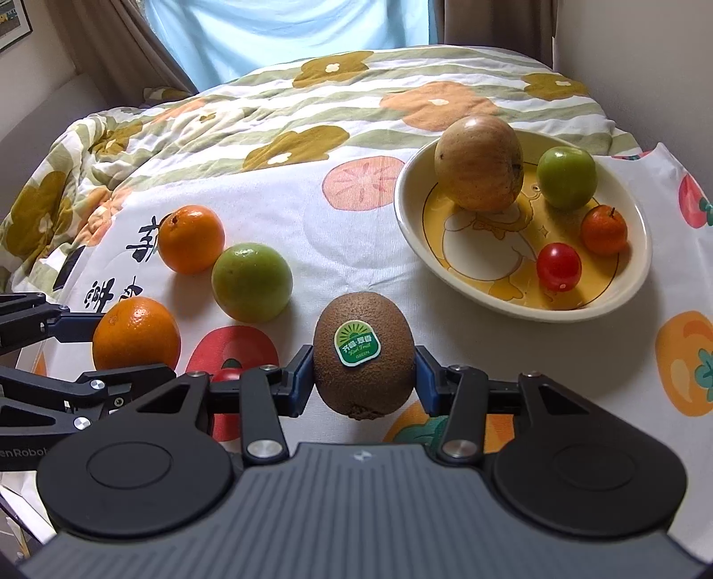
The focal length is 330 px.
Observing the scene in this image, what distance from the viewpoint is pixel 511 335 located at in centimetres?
18.9

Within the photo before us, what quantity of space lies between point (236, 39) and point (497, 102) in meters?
1.236

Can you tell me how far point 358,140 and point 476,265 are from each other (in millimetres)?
513

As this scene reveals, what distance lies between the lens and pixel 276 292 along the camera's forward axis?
0.675ft

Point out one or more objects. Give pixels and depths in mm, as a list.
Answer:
- yellow-red apple (479, 162): 199 mm

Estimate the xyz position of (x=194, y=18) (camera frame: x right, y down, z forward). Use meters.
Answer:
(-0.783, -1.200, 1.068)

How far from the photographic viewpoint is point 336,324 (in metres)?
0.131

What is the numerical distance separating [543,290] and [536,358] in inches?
1.85

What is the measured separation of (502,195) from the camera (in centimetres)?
20.7

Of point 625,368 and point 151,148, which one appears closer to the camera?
point 625,368

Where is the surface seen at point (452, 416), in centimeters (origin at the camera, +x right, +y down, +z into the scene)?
(2.1, 3.3, 7.0)

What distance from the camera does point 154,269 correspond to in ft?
0.916

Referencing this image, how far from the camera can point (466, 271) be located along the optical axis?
216 millimetres

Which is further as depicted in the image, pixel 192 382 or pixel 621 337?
pixel 621 337

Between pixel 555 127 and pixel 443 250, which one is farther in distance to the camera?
pixel 555 127

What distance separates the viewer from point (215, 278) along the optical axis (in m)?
0.200

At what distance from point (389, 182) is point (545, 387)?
0.243 m

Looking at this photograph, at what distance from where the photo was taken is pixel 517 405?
83 mm
